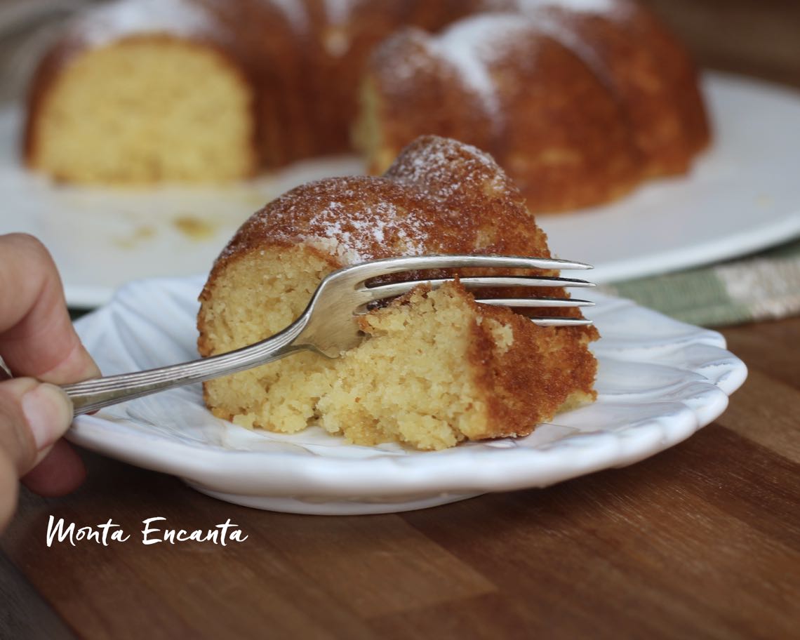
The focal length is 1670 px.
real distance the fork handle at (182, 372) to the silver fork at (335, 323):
42 millimeters
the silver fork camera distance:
420 millimeters
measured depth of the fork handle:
402 millimeters
